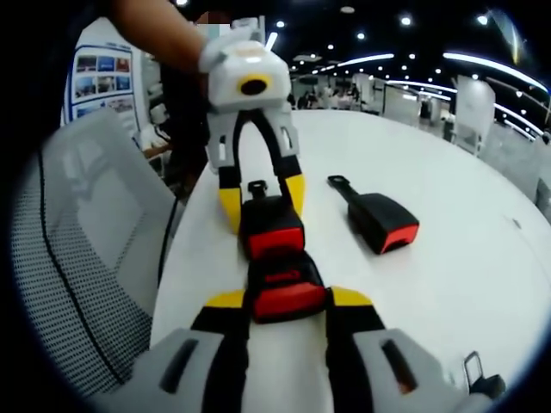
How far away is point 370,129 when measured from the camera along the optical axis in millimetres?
650

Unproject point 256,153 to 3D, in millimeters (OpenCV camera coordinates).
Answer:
(-56, -133, 403)

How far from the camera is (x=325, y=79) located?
446.2 cm

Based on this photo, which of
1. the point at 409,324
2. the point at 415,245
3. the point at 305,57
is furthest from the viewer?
the point at 305,57

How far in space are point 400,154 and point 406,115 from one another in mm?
5603

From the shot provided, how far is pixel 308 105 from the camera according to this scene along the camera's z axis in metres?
4.704

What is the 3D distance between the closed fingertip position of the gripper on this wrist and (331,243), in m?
0.069

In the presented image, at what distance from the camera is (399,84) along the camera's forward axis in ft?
12.164

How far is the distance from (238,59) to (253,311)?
18.3cm

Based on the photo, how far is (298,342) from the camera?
96 millimetres

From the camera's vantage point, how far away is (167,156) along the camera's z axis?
1372 mm

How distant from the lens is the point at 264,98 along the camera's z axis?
0.139 meters

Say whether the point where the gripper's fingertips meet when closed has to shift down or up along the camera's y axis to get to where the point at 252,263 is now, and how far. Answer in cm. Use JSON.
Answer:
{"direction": "up", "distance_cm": 2.3}

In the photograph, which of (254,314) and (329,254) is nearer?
(254,314)

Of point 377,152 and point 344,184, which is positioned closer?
point 344,184

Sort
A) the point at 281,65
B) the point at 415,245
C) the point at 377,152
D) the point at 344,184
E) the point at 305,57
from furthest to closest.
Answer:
the point at 305,57
the point at 377,152
the point at 344,184
the point at 415,245
the point at 281,65

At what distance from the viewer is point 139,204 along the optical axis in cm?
16.4

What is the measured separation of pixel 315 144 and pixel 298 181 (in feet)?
1.011

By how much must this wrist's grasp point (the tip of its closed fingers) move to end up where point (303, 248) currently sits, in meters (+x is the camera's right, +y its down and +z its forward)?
(0.014, -0.031, 0.019)

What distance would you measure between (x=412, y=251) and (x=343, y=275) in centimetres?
8.4

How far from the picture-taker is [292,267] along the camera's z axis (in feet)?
0.382

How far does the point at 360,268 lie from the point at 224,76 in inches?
7.70

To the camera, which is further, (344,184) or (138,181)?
(344,184)

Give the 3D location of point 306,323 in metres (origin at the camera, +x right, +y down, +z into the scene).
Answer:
(0.018, 0.077, 0.107)

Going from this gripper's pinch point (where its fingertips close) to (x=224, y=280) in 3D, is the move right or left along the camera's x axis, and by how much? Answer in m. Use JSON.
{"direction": "left", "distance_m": 0.052}

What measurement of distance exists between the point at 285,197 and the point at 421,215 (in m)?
0.185

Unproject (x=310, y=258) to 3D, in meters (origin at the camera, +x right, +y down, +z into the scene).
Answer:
(0.021, 0.034, 0.126)
